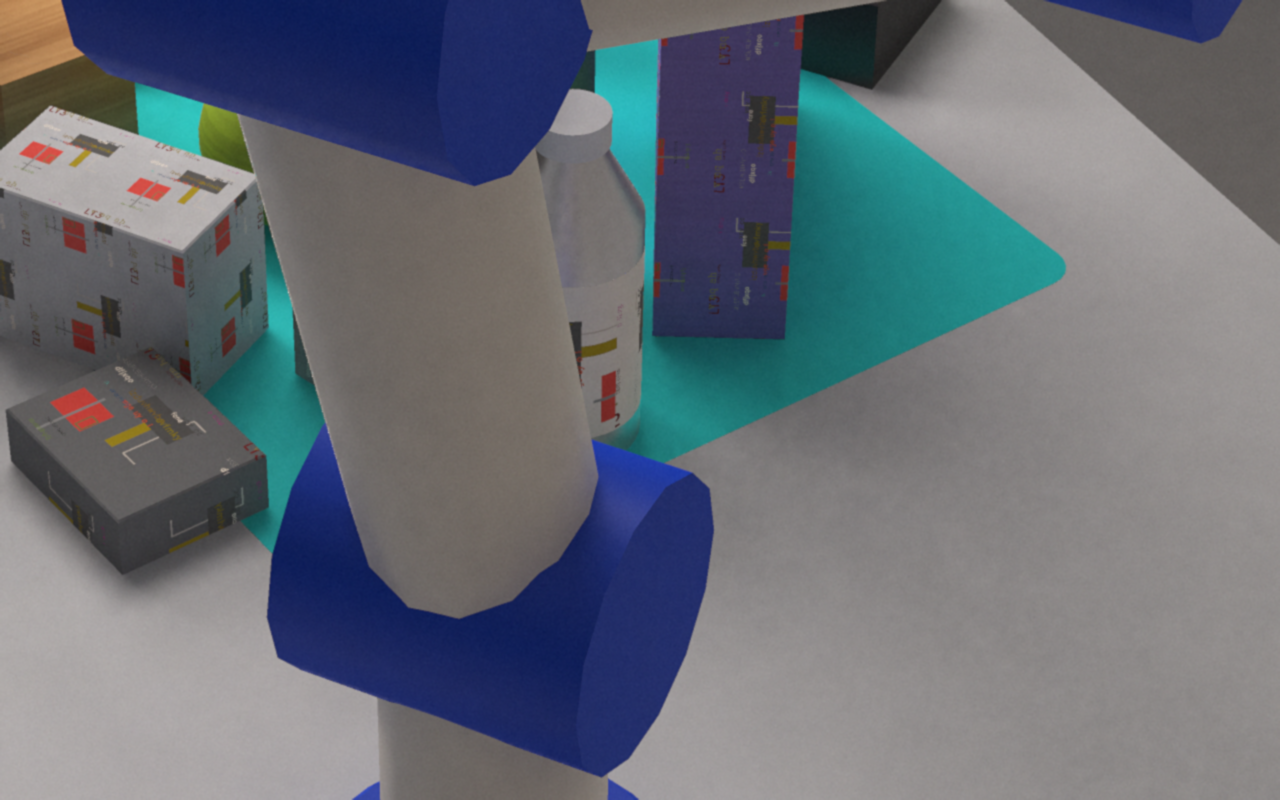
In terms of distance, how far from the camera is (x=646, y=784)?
1.393 meters

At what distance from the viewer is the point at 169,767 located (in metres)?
1.395

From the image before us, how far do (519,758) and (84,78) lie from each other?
52.5 centimetres

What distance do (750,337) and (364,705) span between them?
264mm

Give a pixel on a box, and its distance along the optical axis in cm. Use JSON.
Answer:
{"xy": [137, 459], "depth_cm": 148.3}

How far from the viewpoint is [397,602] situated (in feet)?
3.863

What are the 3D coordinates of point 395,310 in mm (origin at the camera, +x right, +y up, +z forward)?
(-66, 24, 1046)

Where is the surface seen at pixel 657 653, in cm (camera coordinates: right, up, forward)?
(0.6, -8.0, 122.0)

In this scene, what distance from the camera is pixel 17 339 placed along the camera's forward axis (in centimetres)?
157.9

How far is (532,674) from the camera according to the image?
1166 mm

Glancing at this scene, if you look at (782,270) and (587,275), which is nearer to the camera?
(587,275)

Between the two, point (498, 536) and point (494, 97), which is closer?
point (494, 97)

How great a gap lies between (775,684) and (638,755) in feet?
0.209

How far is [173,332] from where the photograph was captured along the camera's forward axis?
60.28 inches

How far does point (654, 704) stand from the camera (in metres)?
1.233

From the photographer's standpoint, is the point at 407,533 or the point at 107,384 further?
the point at 107,384

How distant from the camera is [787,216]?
1.552 m

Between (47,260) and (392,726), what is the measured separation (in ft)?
1.250
